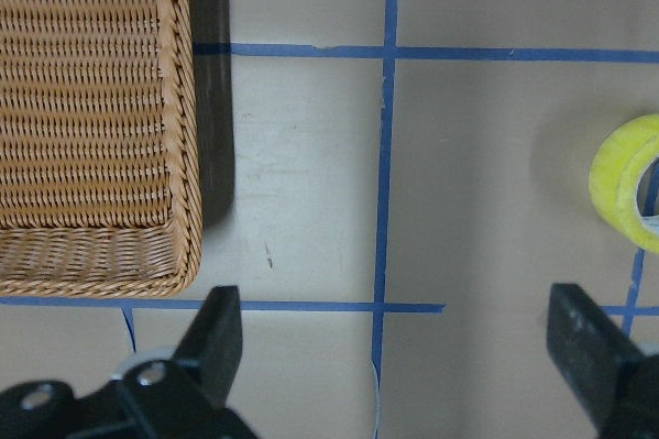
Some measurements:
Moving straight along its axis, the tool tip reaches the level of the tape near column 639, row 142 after 25.8 centimeters.
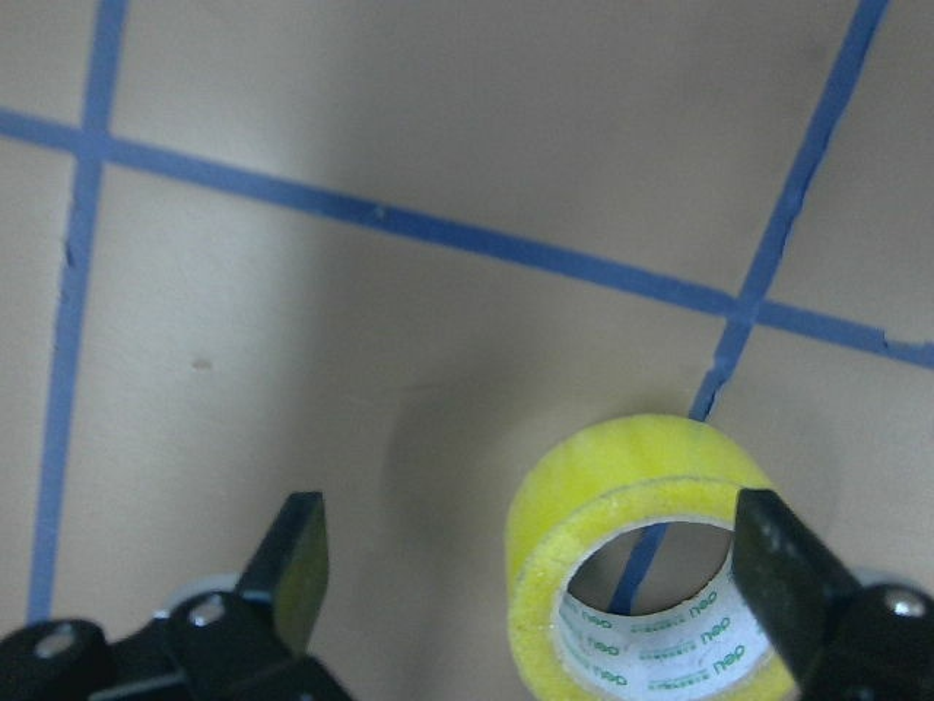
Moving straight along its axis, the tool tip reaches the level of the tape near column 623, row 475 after 6.8 centimeters.
